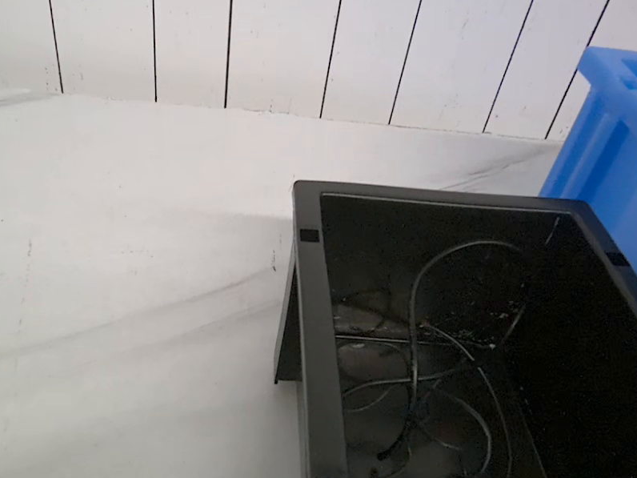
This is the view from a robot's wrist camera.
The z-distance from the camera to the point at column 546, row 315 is 238 millimeters.
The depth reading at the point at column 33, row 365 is 215 millimeters.
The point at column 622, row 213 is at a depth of 245 millimeters.
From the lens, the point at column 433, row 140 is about 427 millimeters away.
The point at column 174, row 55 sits 385 millimeters from the camera.
